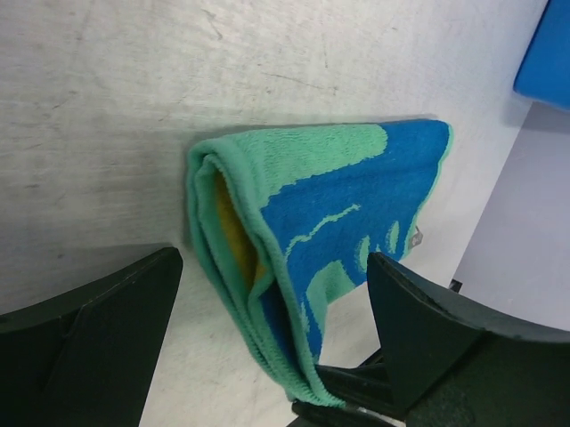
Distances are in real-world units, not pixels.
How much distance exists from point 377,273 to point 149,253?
0.301 ft

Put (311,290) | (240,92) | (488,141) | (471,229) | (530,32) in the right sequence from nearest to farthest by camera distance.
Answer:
(240,92) → (311,290) → (530,32) → (488,141) → (471,229)

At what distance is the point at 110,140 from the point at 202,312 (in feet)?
0.340

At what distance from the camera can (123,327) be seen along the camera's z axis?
100mm

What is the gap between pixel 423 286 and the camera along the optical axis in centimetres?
10.0

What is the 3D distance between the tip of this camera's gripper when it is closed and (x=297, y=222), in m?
0.040

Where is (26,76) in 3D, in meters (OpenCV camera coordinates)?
(-0.068, -0.037, 0.092)

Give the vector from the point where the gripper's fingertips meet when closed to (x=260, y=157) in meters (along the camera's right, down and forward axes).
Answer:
(-0.005, -0.043, -0.001)

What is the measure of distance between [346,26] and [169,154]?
4.42 inches

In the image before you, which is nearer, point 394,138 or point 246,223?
point 246,223

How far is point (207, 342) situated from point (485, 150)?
46.1 centimetres

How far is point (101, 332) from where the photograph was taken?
0.089 meters

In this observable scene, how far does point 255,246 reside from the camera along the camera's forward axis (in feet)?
0.460

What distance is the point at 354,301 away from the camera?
343mm

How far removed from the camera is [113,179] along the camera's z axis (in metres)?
0.120

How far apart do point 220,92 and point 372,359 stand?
46.1cm

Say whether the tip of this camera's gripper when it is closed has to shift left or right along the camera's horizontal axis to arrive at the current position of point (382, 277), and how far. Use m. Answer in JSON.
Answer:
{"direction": "right", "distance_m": 0.040}

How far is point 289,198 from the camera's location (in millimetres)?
173

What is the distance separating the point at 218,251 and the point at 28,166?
0.236 feet

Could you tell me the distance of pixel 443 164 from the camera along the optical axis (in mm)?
367

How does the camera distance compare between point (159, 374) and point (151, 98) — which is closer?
point (151, 98)

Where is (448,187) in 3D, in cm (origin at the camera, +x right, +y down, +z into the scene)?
(19.9, -3.6, 41.9)

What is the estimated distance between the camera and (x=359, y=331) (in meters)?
0.393

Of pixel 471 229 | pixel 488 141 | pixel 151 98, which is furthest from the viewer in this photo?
pixel 471 229

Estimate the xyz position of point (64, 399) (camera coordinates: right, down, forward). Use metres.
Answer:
(-0.047, 0.039, 0.075)

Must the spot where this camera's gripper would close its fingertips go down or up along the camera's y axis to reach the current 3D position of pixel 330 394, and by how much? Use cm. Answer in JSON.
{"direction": "down", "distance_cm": 5.8}

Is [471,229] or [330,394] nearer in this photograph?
[330,394]
